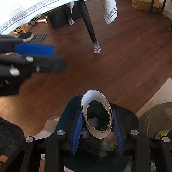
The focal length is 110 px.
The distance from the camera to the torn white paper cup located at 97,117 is 51.9 centimetres.
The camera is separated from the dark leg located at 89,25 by 55.2 centimetres.
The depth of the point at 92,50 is 77.3 centimetres.
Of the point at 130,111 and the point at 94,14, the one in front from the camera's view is the point at 130,111.
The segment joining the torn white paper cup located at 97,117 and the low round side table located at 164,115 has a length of 32.4 centimetres.
